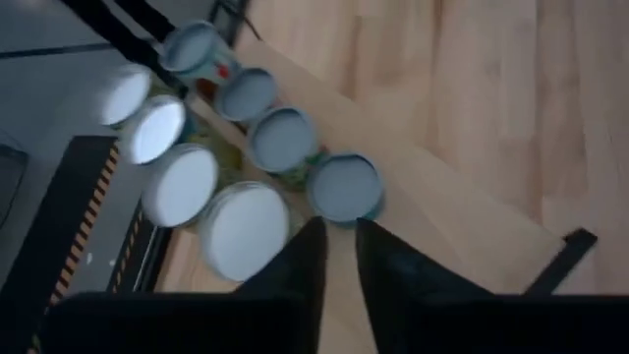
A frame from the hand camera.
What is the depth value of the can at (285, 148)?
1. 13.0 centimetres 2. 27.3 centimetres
2
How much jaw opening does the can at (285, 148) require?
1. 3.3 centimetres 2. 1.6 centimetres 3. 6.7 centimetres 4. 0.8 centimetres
3
